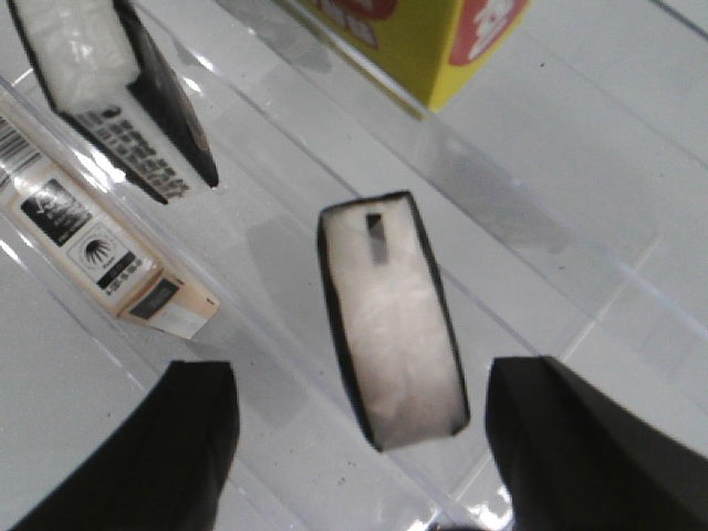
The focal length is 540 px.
Input: Depth of the spot at pixel (576, 426) from the viewer? (in centimeters)
Output: 9.0 centimetres
Input: Please tell me the depth of the spot at pixel (685, 466) as seen from the camera. (in centimeters)
Output: 7.5 centimetres
Input: What's the distance from my viewpoint to the spot at pixel (202, 304)? (in centimeters)
Output: 24.4 centimetres
